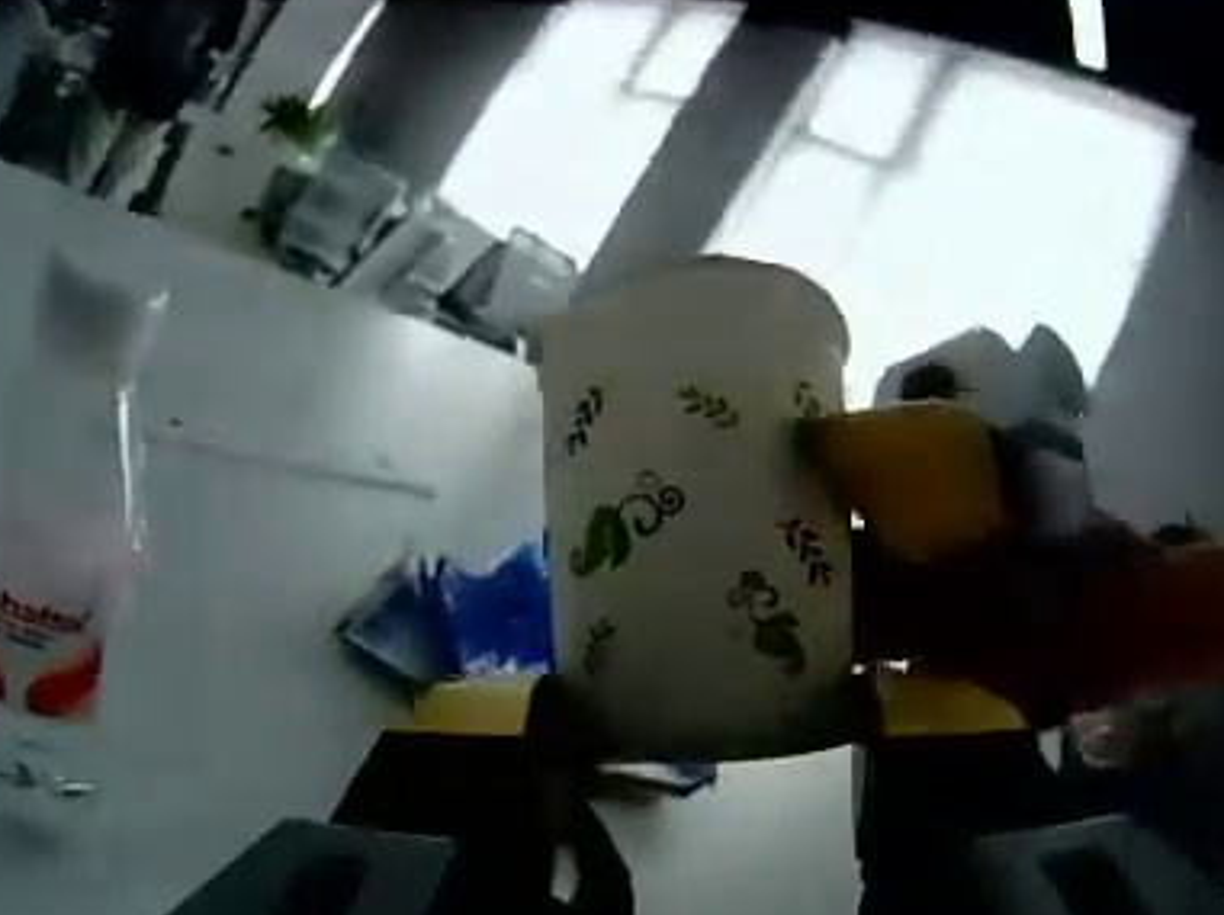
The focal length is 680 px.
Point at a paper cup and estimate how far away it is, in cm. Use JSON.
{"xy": [701, 544], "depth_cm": 10.4}
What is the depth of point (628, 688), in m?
0.099
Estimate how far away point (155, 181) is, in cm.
212.3
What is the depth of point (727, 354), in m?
0.113
